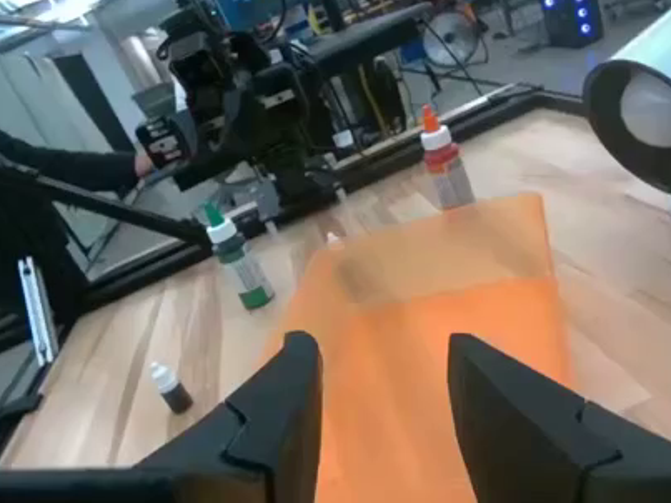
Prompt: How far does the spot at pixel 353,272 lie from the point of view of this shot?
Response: 46.9 cm

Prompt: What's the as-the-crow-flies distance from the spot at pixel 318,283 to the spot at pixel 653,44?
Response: 27.4 cm

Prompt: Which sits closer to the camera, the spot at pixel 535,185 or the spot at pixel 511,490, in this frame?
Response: the spot at pixel 511,490

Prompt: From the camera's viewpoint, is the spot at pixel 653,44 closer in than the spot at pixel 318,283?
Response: yes

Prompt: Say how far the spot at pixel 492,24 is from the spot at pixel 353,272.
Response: 520.6 cm

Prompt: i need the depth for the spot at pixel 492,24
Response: 500.9 cm

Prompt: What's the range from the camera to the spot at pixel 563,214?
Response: 49.4 cm

